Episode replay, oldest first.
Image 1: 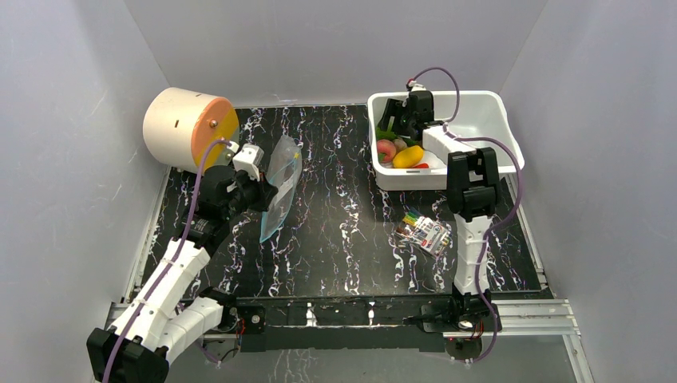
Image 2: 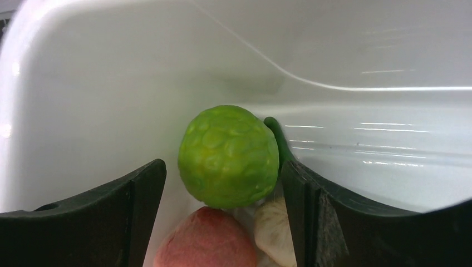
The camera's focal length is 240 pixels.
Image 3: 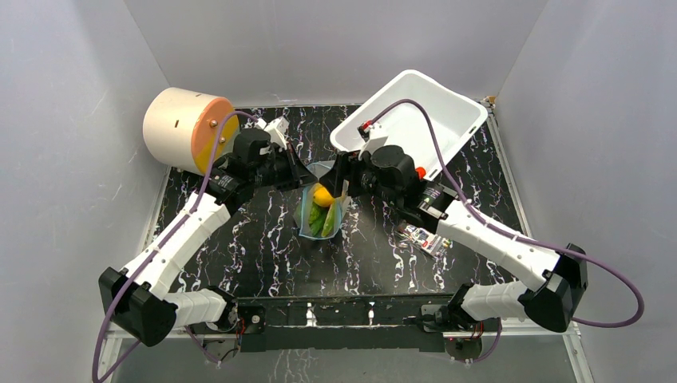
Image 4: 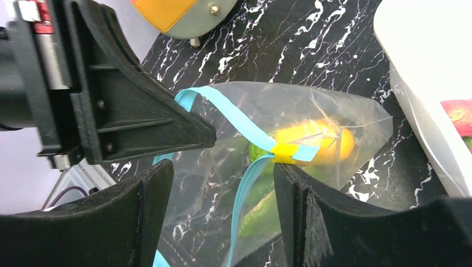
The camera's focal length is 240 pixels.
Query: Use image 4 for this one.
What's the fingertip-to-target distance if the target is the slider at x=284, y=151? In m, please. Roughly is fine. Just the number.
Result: 0.04
